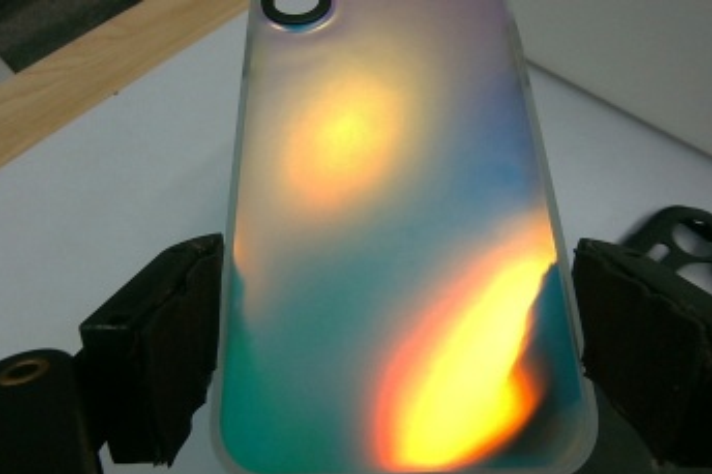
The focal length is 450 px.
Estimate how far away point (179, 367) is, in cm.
7.3
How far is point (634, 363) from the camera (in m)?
0.073
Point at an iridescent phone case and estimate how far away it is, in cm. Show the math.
Pixel: (400, 383)
Edges: (232, 245), (561, 245)
Size in pixels = 561 - 232 = 329 px
True size ≈ 6.4 cm
Depth = focal length × true size / size in pixels = 450 × 6.4 / 329 = 8.8 cm
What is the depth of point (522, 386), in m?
0.081
